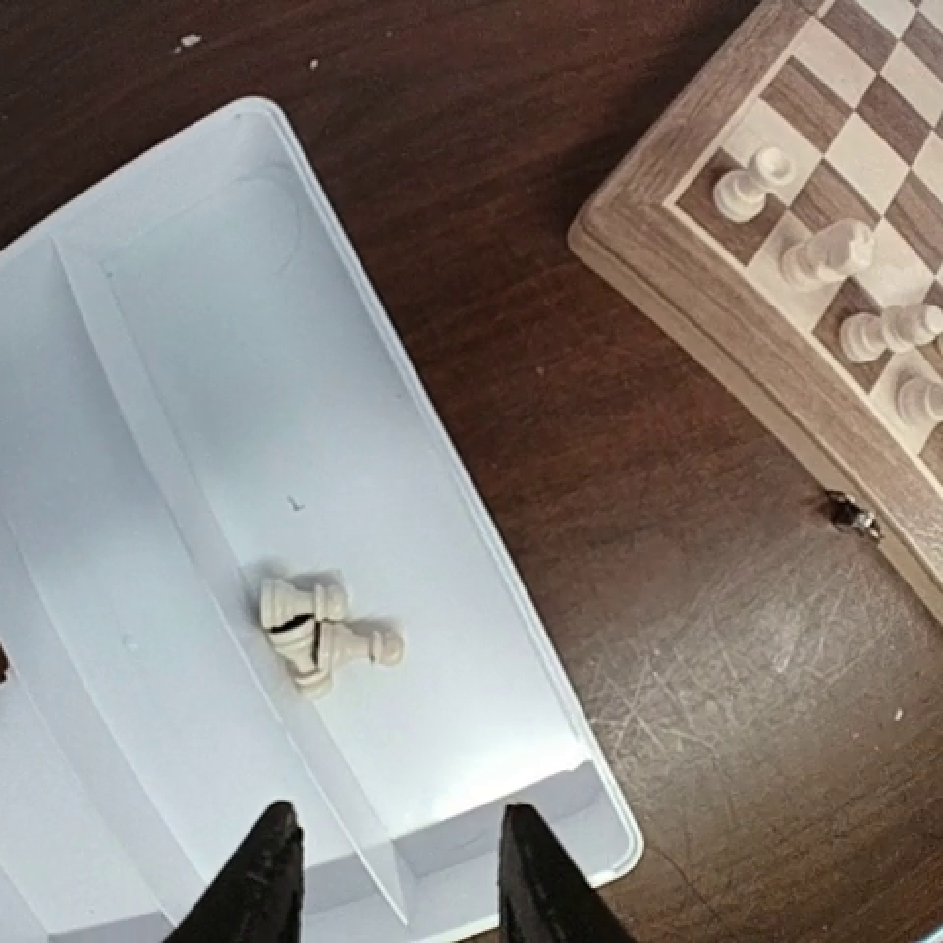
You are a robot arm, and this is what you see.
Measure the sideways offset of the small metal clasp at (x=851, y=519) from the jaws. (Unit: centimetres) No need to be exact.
Right by 16cm.
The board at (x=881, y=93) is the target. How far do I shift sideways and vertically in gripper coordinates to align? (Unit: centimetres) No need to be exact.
Right by 18cm and up by 15cm.
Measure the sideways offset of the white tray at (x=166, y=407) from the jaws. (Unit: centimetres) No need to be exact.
Left by 8cm.
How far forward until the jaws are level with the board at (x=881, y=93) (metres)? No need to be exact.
0.16m.
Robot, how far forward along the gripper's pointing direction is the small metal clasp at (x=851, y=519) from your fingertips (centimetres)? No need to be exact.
11cm.
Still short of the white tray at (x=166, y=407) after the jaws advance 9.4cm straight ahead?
Yes.
